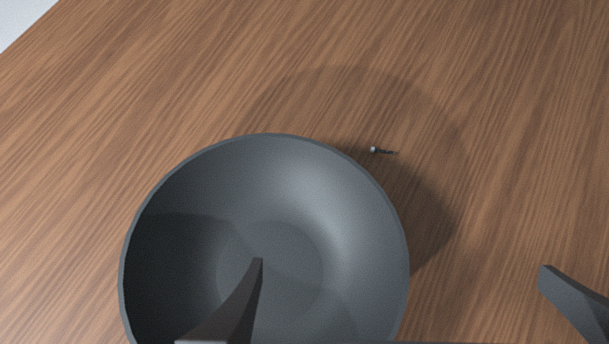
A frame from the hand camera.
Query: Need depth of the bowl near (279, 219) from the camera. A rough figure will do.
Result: ~285 mm.
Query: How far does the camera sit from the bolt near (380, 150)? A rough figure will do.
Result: ~309 mm.
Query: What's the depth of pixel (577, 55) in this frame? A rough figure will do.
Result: ~352 mm.
